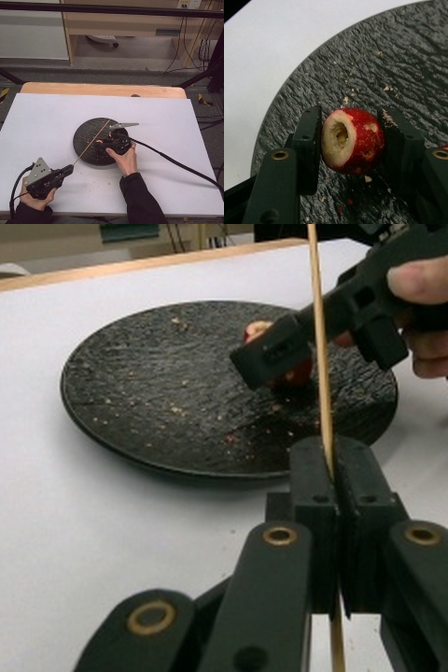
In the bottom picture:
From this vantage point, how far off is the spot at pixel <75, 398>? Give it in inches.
9.3 in
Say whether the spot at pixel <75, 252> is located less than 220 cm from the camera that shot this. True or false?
true
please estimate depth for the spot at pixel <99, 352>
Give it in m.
0.279 m
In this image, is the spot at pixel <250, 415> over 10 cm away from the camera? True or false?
true
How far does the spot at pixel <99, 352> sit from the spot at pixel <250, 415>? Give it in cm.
11.1 cm
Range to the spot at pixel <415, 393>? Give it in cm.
28.6 cm
